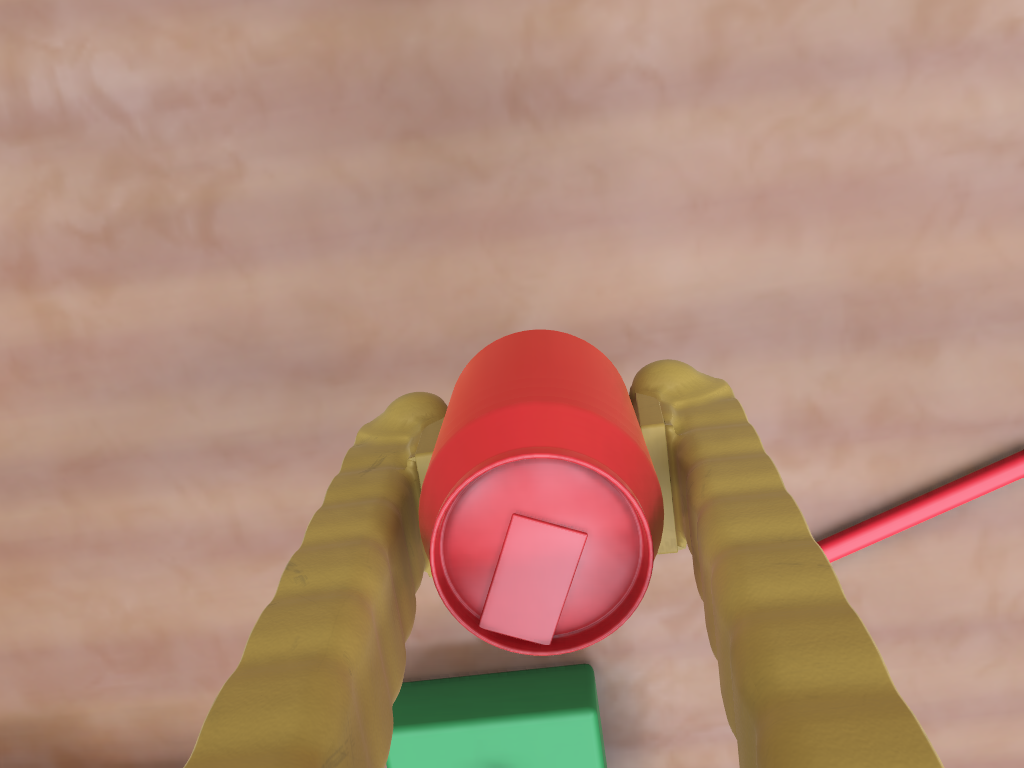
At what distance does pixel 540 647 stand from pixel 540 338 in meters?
0.079

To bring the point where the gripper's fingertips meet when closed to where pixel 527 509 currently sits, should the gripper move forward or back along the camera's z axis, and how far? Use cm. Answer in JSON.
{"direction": "back", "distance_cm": 8.1}

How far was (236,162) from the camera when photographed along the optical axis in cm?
36.2

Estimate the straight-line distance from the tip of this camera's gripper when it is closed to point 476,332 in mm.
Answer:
152

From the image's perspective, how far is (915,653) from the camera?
409 millimetres

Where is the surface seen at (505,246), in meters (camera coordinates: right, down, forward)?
(-0.003, -0.059, 0.366)

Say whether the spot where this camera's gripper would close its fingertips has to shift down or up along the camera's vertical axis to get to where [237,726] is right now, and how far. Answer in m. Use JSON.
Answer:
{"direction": "down", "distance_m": 0.025}

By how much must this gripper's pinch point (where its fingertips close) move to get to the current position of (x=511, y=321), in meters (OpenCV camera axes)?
(-0.010, -0.047, 0.142)

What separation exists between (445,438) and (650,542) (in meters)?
0.045

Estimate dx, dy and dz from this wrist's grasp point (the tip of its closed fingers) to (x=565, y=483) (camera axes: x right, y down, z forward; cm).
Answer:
(0.0, -0.2, -8.3)

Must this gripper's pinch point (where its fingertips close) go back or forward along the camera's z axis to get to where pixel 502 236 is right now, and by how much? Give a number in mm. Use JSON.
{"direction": "forward", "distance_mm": 133}

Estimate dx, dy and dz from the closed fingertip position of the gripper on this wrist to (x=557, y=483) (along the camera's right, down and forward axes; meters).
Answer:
(-0.002, -0.002, -0.083)

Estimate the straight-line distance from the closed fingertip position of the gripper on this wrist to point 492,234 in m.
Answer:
0.158

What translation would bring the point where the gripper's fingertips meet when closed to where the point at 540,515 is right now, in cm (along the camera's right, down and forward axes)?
(-0.5, 0.4, -8.1)

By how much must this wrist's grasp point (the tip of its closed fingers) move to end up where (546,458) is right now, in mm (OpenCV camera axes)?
(-4, -6, -83)

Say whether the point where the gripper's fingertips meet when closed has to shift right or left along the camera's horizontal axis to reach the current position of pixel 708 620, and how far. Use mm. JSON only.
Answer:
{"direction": "right", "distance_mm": 25}

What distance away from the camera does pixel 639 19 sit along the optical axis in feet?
1.118

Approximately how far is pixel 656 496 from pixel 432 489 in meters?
0.042

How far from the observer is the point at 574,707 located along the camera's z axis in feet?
1.256

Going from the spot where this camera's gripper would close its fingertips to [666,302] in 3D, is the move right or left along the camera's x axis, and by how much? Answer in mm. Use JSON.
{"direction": "right", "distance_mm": 57}
